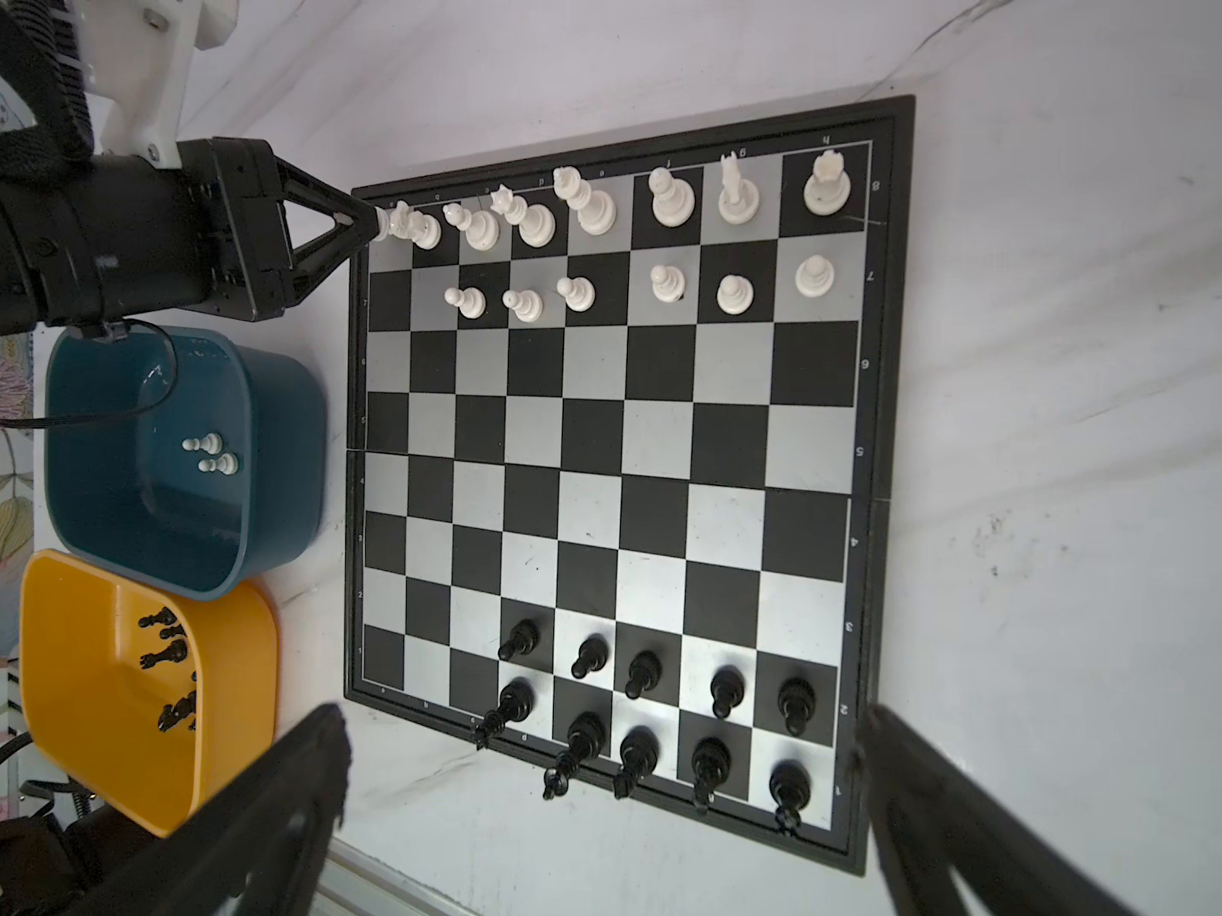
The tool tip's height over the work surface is 189 mm.
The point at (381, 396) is 21 mm above the work surface.
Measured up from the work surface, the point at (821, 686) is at 21 mm.
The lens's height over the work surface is 274 mm.
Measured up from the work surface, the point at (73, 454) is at 50 mm.
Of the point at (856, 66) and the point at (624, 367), the point at (856, 66) is lower.
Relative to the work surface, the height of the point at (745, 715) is 21 mm.
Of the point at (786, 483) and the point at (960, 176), the point at (960, 176) is lower.
